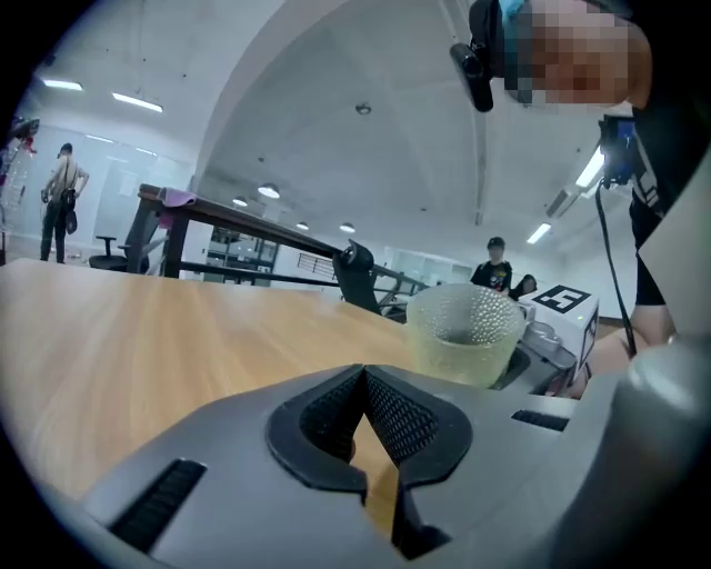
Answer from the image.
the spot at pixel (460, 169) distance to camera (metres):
2.71
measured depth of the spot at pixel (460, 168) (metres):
2.68
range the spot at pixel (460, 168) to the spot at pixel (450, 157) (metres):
0.37
